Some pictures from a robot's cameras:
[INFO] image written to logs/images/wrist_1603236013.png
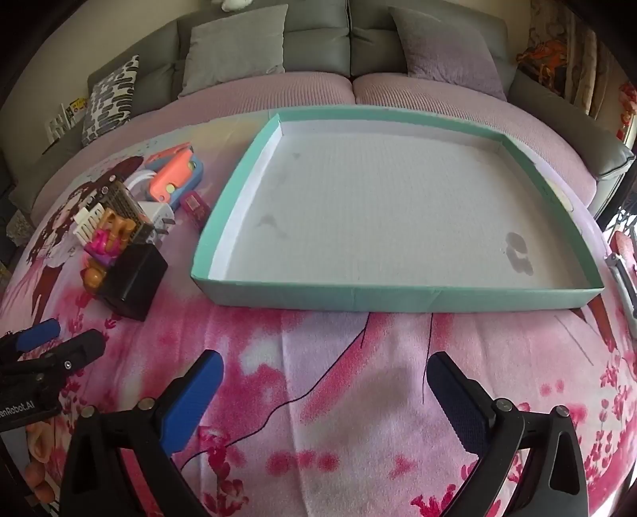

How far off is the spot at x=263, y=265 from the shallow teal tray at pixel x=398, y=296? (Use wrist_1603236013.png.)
87 mm
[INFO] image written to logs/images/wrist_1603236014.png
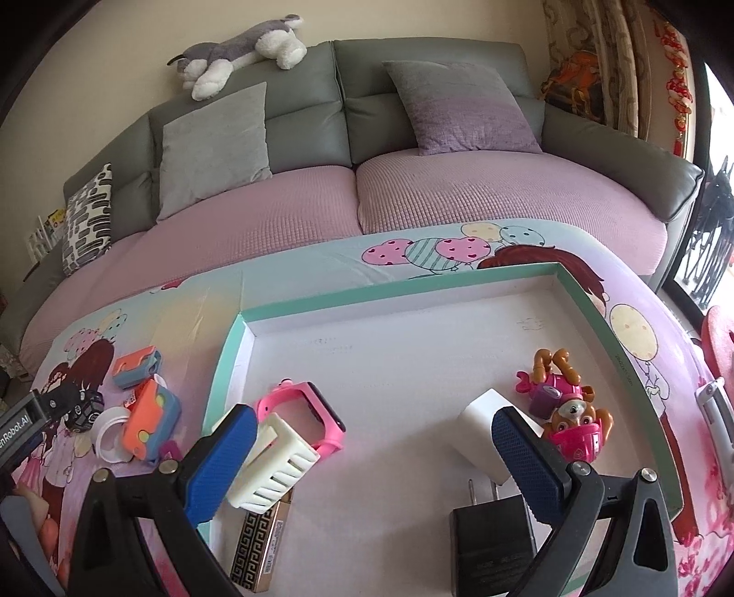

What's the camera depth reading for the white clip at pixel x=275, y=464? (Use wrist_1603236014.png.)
117 mm
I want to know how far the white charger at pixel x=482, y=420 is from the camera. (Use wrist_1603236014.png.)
127 mm
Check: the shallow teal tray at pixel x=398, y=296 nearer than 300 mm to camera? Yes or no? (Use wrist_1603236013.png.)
Yes
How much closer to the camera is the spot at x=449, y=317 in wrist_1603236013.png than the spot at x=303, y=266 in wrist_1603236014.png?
189 mm
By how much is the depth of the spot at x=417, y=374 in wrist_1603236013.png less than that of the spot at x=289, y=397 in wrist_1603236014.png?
76 mm
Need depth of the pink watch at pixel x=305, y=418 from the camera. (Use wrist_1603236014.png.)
181 mm
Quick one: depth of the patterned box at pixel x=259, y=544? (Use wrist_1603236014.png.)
112 mm
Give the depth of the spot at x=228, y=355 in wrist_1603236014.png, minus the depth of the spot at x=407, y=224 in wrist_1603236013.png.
37 mm
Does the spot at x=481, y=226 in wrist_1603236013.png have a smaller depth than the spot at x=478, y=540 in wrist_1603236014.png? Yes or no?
No
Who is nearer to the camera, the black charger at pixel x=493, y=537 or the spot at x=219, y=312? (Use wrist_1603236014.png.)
The black charger at pixel x=493, y=537
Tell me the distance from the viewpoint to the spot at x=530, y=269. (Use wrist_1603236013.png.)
138 mm
